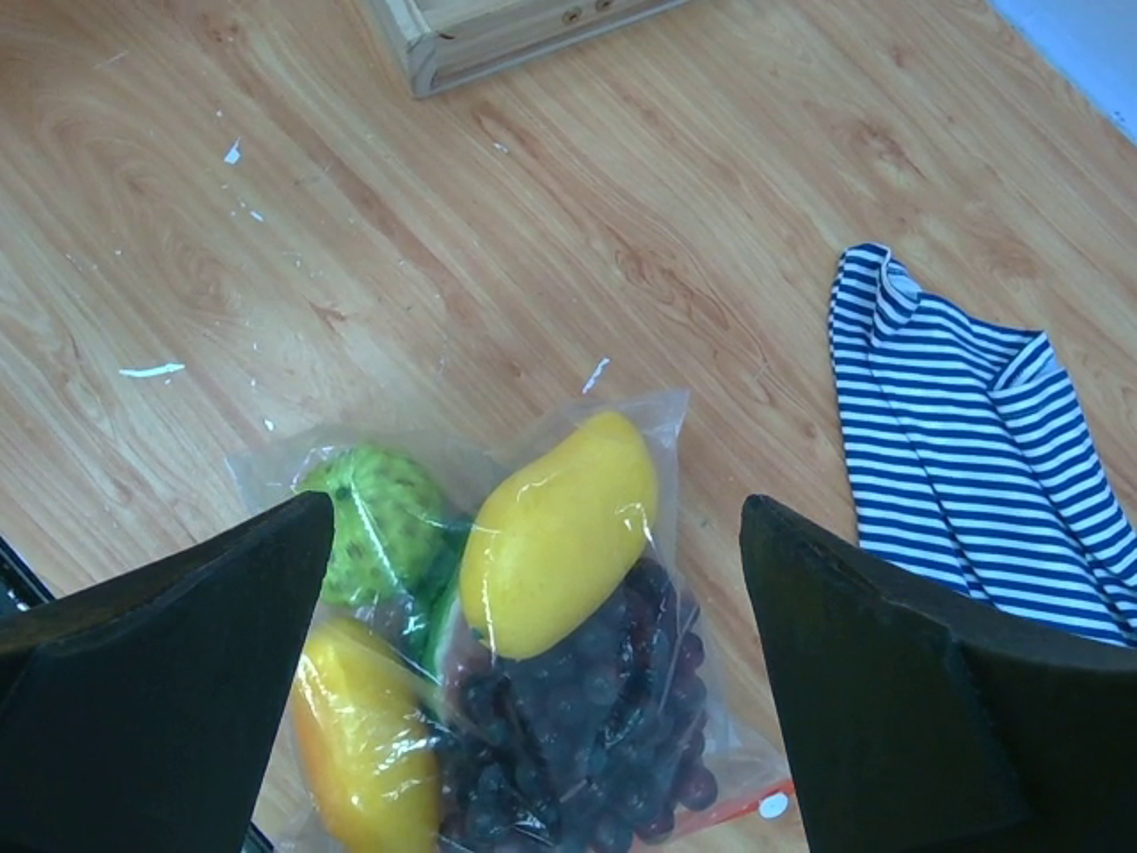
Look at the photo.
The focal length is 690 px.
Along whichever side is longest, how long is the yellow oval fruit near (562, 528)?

0.111 m

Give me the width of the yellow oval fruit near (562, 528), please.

0.065 m

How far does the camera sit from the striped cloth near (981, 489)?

0.403 m

